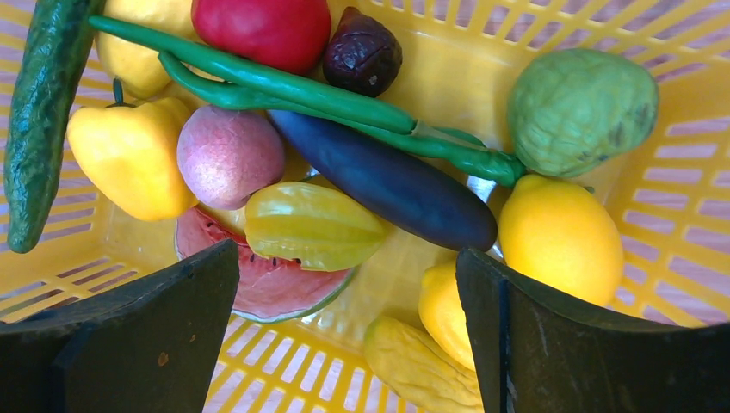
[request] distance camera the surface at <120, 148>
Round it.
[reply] 0.24 metres
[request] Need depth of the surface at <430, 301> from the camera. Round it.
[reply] 0.24 metres
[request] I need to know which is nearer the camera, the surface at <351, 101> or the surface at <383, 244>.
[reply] The surface at <351, 101>
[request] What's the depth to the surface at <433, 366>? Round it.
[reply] 0.25 metres
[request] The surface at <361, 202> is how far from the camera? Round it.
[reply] 0.25 metres
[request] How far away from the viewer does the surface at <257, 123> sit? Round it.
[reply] 0.24 metres
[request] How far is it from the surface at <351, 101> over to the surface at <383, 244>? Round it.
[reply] 0.12 metres
